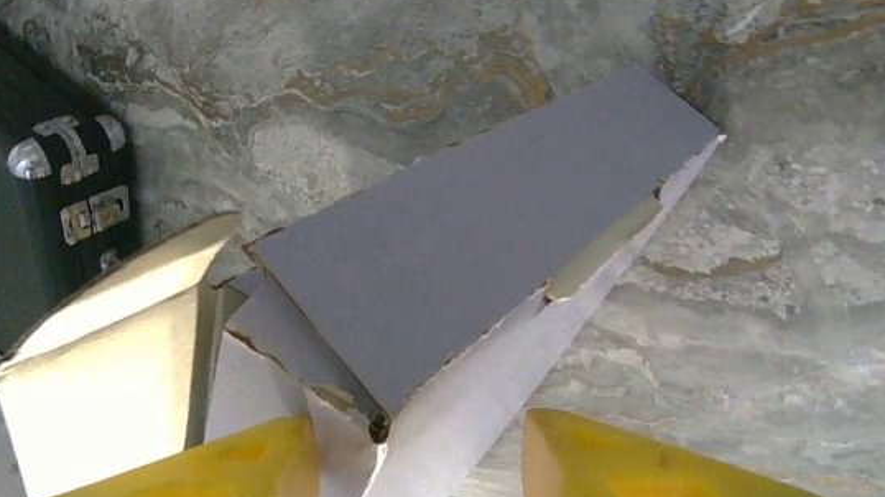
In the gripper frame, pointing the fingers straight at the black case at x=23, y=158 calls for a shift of 207 mm to the left and 52 mm down.
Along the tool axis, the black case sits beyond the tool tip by 246 mm.
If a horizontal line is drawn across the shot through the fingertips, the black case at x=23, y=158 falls above it.
